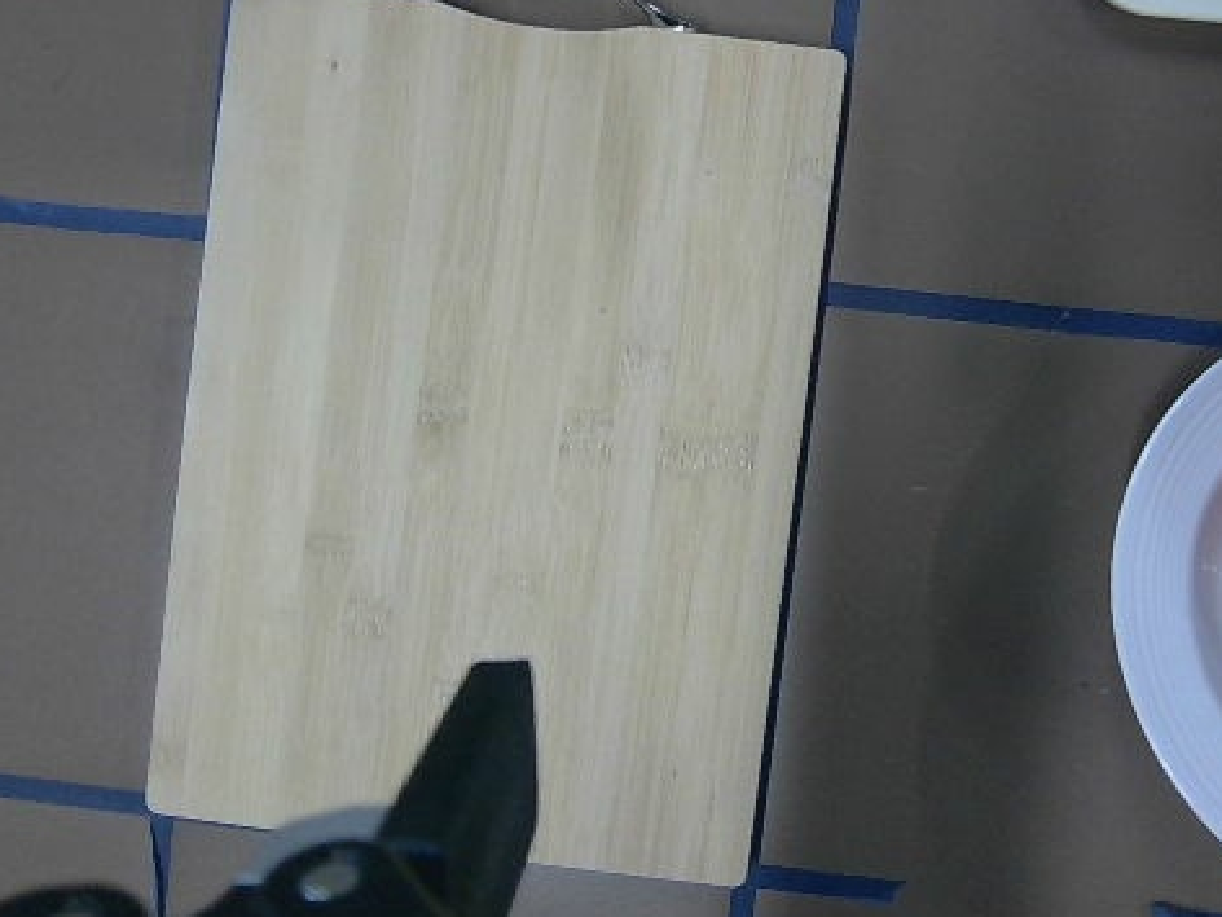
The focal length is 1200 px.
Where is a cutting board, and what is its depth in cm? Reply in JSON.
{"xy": [506, 433], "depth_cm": 47.3}
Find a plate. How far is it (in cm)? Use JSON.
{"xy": [1202, 589], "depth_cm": 46.4}
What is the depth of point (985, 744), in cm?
48.6
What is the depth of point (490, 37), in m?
0.47
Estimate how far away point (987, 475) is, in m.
0.48
